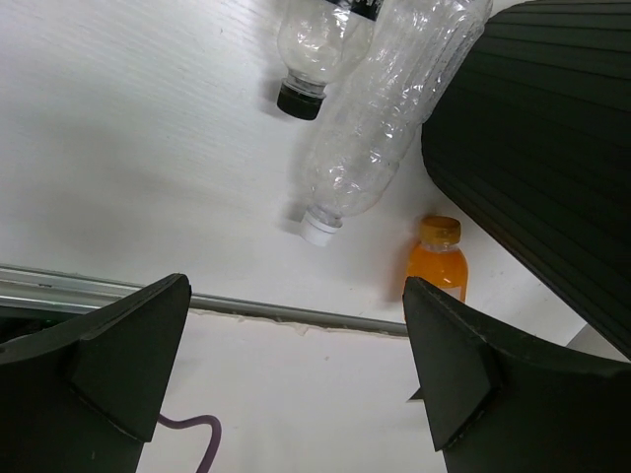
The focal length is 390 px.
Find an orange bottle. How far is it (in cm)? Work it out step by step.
Pixel: (437, 260)
Edge pixels: (416, 246), (467, 263)
Size in pixels = sqrt((467 - 416)^2 + (263 - 246)^2) = 54 px
Real size: about 5.3 cm
Distance from the camera = focal length * real size / size in pixels = 390 * 5.3 / 54 = 38.3 cm
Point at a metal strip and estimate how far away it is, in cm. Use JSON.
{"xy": [37, 290], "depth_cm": 30.3}
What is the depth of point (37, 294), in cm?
30.4
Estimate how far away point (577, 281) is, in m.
0.219
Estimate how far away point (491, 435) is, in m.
0.078
